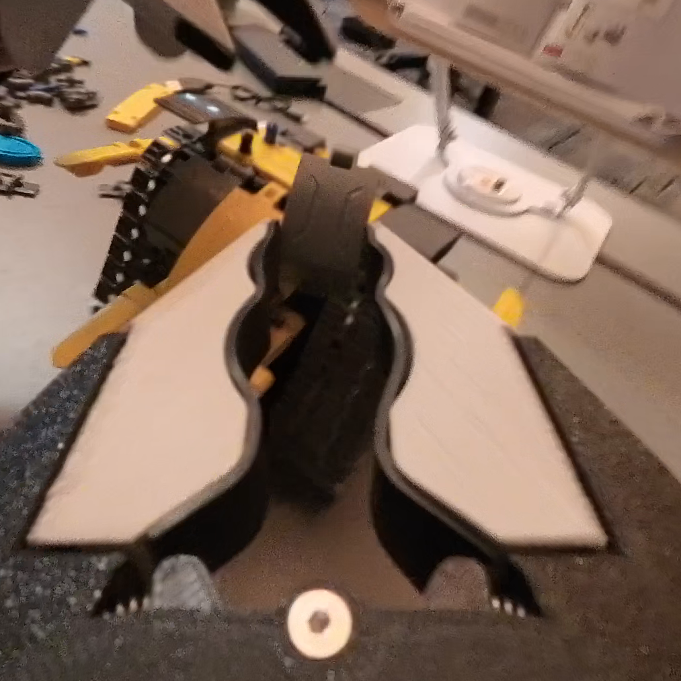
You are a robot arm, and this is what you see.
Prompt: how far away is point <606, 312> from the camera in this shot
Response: 41.9 centimeters

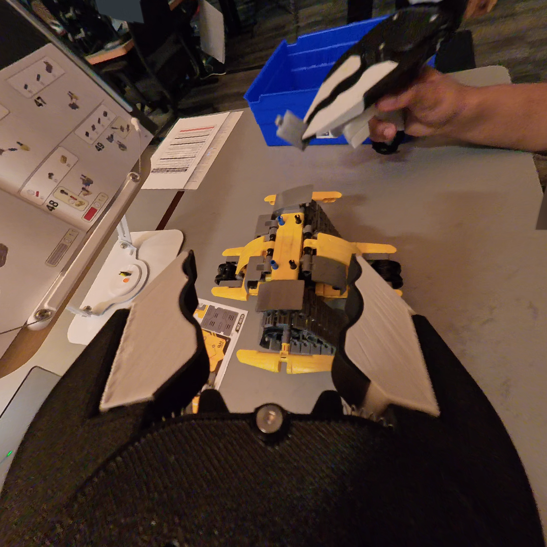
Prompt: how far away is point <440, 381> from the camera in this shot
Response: 6.4 centimeters

